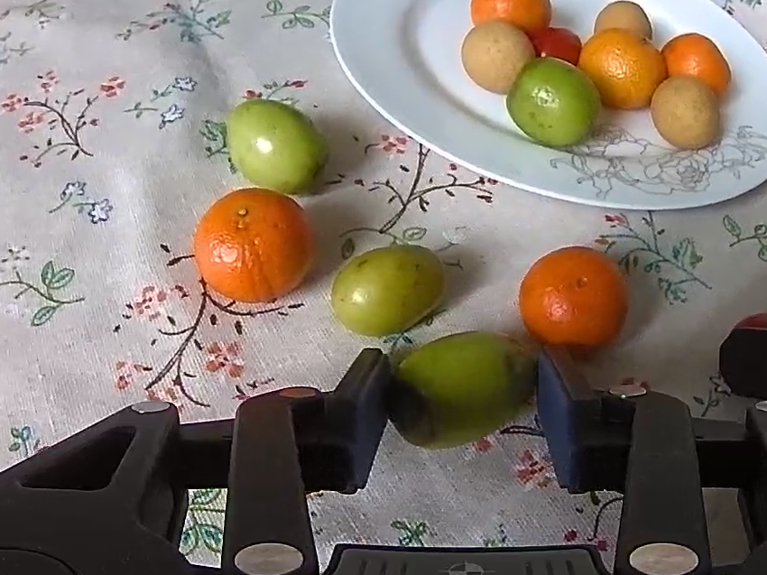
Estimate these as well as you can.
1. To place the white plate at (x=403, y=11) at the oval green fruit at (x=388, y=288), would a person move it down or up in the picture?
Down
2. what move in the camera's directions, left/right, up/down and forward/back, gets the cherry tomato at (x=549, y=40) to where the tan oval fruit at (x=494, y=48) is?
Left by 2.3 cm, down by 0.9 cm, back by 2.1 cm
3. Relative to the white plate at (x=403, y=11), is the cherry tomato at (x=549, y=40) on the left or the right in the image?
Right
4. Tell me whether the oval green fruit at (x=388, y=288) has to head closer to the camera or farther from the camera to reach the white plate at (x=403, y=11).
Farther
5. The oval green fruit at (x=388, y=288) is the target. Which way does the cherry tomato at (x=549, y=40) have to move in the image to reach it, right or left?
Left
